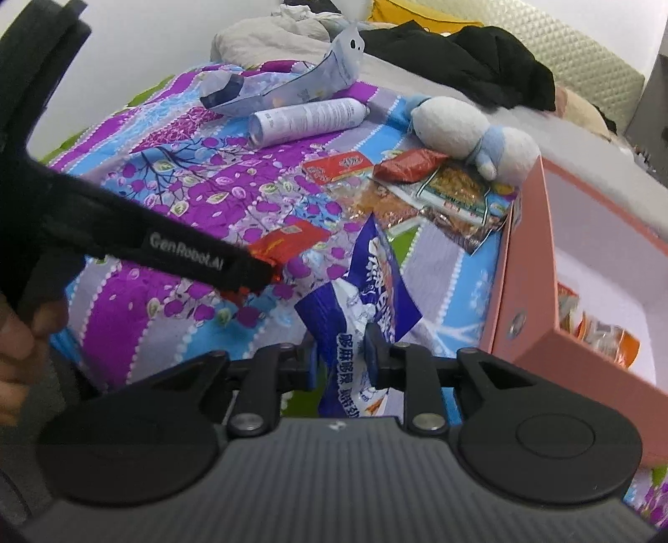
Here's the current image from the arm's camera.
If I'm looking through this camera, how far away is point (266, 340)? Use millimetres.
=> 242 millimetres.
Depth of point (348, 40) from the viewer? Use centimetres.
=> Roughly 45 centimetres from the viewpoint.
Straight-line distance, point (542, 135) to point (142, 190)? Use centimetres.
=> About 81 centimetres, straight-line.
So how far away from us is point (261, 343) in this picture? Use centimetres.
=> The camera is 24 centimetres from point (261, 343).
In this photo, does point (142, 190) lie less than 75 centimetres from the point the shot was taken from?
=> yes
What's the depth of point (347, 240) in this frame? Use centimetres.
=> It's 34 centimetres away.
